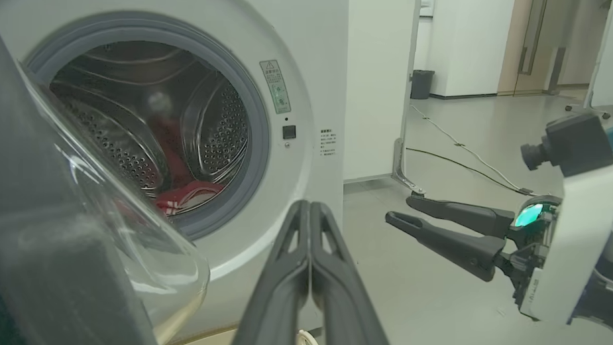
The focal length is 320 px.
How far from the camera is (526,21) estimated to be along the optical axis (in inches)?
115.93

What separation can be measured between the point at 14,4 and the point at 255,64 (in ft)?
0.88

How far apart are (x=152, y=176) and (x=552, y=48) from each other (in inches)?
154.11

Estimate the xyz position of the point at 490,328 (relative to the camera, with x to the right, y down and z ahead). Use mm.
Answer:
(423, 359, 710)

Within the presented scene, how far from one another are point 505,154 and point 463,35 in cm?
156.3

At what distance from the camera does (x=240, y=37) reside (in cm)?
42.9

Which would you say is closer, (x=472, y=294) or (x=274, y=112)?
(x=274, y=112)

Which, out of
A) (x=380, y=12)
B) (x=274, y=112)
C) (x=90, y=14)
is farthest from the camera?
(x=380, y=12)

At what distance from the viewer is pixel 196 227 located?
0.52 m

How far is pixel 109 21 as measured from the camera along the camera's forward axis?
0.38 metres

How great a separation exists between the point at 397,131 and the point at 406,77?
208 millimetres

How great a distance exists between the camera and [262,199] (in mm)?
532

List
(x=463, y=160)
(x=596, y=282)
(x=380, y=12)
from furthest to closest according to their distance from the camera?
1. (x=463, y=160)
2. (x=380, y=12)
3. (x=596, y=282)

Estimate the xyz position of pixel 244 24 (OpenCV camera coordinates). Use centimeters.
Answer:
(-8.1, -19.2, 42.3)

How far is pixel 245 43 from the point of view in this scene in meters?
0.43

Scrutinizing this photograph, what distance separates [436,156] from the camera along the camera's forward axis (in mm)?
1722

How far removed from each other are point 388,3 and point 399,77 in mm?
250

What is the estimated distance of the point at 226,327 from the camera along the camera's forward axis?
1.843 ft

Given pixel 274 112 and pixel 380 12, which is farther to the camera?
pixel 380 12

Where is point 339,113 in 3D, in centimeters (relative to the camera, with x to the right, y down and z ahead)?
(5.3, -9.1, 50.5)

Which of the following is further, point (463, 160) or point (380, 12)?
point (463, 160)

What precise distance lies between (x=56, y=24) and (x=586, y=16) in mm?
4288

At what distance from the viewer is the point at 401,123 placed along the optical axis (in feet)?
4.11
